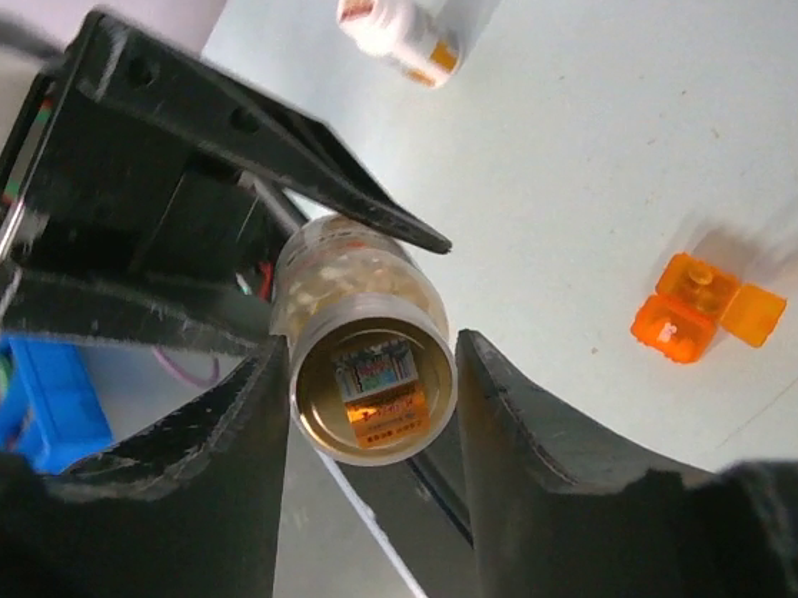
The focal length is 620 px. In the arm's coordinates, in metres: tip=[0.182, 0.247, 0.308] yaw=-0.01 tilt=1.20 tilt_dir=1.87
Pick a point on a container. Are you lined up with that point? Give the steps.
Container: at (396, 32)
Where the gripper would land if lowered straight down: (680, 376)
Offset right in the picture ≈ -0.144 m
Offset up in the picture ≈ 0.246 m
Picture right, in the arm's axes = (cos(yaw), sin(yaw)) = (cos(-0.01), sin(-0.01)) = (1.000, -0.010)
Picture up, in the arm's axes = (-sin(yaw), cos(yaw)) = (0.010, 1.000)
Move = offset right × picture right + offset up × picture up = -0.144 × (1.000, -0.010) + 0.246 × (0.010, 1.000) = (-0.142, 0.247) m
Target = tip + move = (0.182, 0.247) + (-0.142, 0.247) = (0.040, 0.494) m
Distance to move = √((-0.142)² + 0.247²) = 0.285 m
Lined up (within 0.02 m)? 0.285 ≥ 0.02, so no
